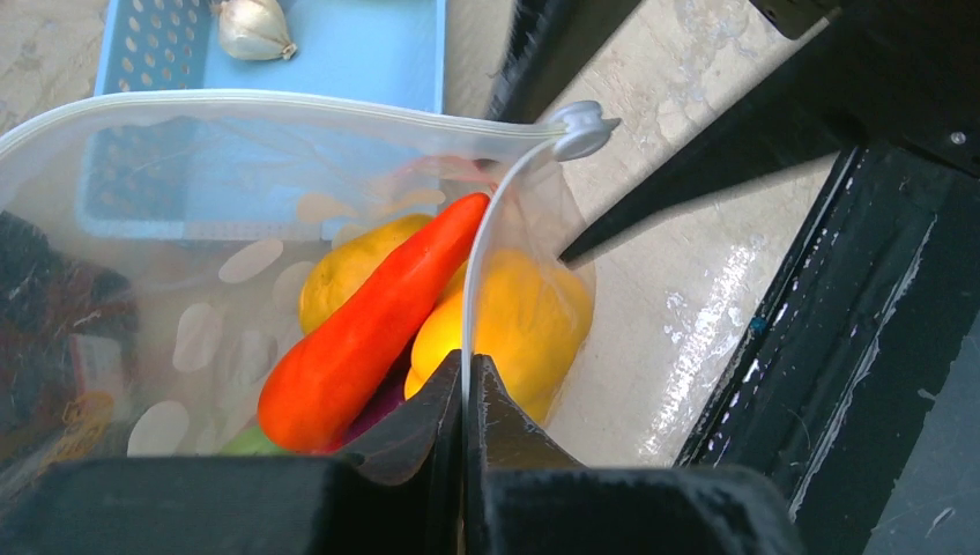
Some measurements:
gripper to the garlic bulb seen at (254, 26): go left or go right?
left
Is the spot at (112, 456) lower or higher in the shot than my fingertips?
lower
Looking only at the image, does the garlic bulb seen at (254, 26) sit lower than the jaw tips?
no
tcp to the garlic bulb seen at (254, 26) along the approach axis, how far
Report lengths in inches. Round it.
11
